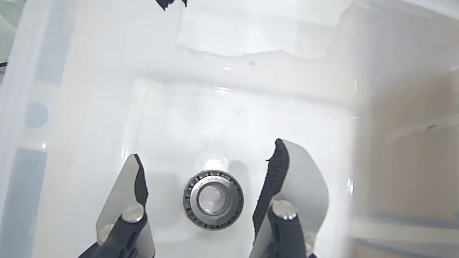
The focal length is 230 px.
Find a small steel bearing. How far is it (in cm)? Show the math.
Location: (213, 200)
Edges: (184, 200), (243, 200)
Apparent size = 243 − 184 = 59 px
True size ≈ 3.7 cm
Depth = focal length × true size ÷ apparent size = 230 × 3.7 ÷ 59 = 14.4 cm
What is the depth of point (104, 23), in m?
0.110
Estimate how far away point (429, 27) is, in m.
0.086
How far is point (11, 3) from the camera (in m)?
0.402
